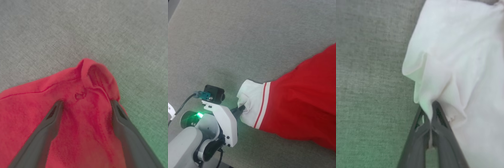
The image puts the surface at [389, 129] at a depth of 0.10 meters.
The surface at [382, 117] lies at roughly 0.10 meters from the camera.
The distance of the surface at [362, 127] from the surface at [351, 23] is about 0.06 meters.
